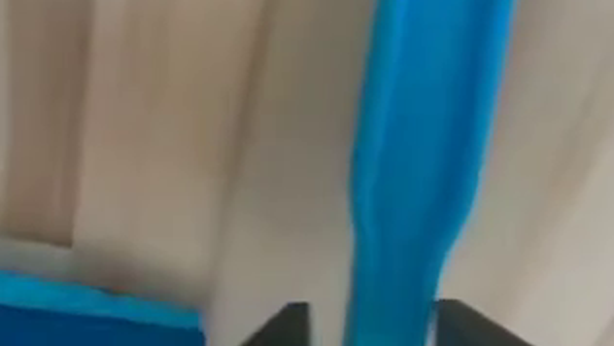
* **depth to the spot at pixel (x=105, y=275):** 5 inches
* **the spot at pixel (x=10, y=146) distance to camera:** 4 inches
* **viewer distance to the spot at pixel (x=168, y=49):** 4 inches
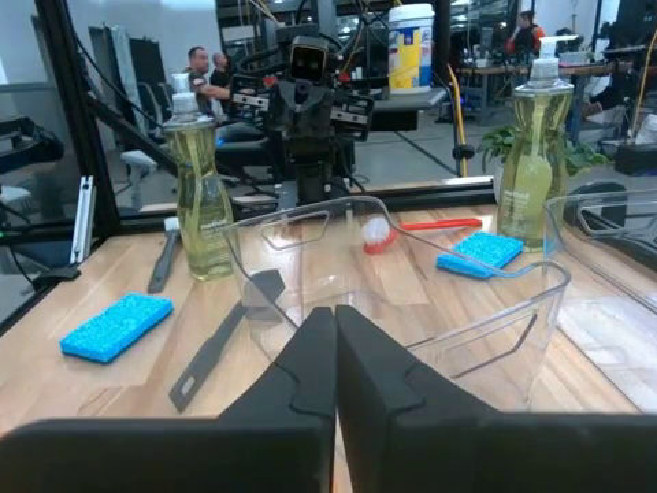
* **depth to the spot at pixel (x=216, y=196):** 21 inches
* **the spot at pixel (x=596, y=251) distance to camera:** 23 inches
* **viewer distance to the spot at pixel (x=498, y=44):** 211 inches
